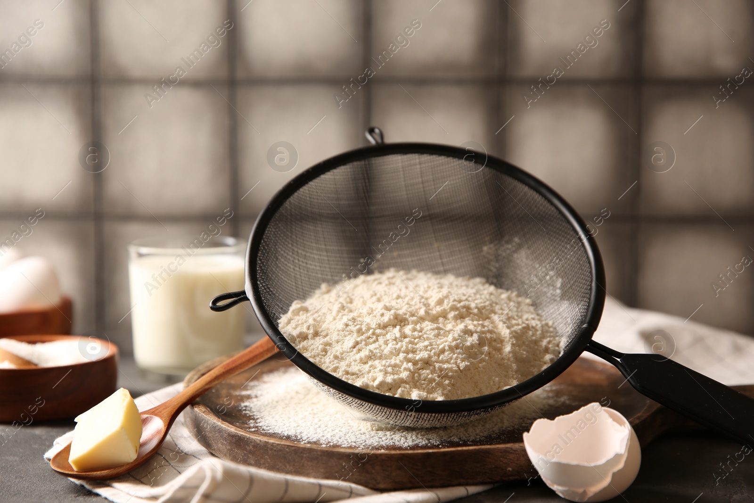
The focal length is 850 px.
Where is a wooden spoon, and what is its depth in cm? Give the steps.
Pixel: (169, 412)
Opposite edges: (68, 475), (271, 342)
Apparent size = sqrt((271 - 68)^2 + (475 - 342)^2) = 243 px
Actual size ≈ 11.9 cm
Depth = focal length * actual size / apparent size = 850 * 11.9 / 243 = 41.6 cm
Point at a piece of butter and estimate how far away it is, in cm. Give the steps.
Pixel: (106, 433)
Opposite edges: (77, 471), (133, 399)
Apparent size = sqrt((133 - 77)^2 + (471 - 399)^2) = 91 px
Actual size ≈ 4.0 cm
Depth = focal length * actual size / apparent size = 850 * 4.0 / 91 = 37.4 cm
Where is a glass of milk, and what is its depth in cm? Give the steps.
Pixel: (183, 302)
Opposite edges: (168, 381), (194, 236)
Apparent size = sqrt((194 - 168)^2 + (381 - 236)^2) = 147 px
Actual size ≈ 9.1 cm
Depth = focal length * actual size / apparent size = 850 * 9.1 / 147 = 52.6 cm
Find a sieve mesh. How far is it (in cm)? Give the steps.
Pixel: (419, 237)
Opposite edges: (250, 243), (597, 256)
Apparent size = sqrt((597 - 250)^2 + (256 - 243)^2) = 347 px
Actual size ≈ 20.6 cm
Depth = focal length * actual size / apparent size = 850 * 20.6 / 347 = 50.5 cm
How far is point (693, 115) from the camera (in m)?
0.691
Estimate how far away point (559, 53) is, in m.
0.681
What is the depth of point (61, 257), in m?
0.708
